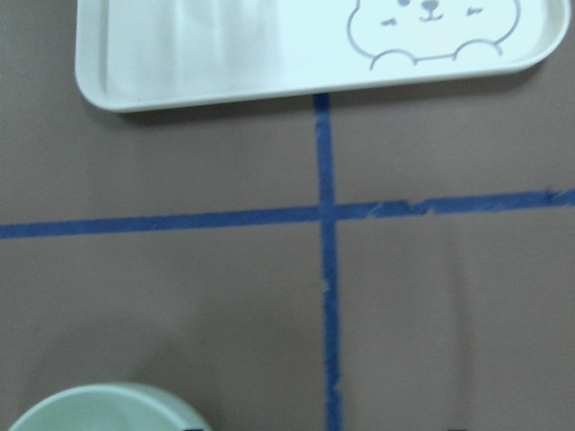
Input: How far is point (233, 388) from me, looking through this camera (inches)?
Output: 10 in
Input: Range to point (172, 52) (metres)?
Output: 0.29 m
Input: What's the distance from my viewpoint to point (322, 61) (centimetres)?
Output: 27 cm
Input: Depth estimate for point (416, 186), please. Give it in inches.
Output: 10 in
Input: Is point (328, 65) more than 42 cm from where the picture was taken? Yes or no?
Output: no
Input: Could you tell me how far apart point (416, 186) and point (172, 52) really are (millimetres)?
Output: 186 mm
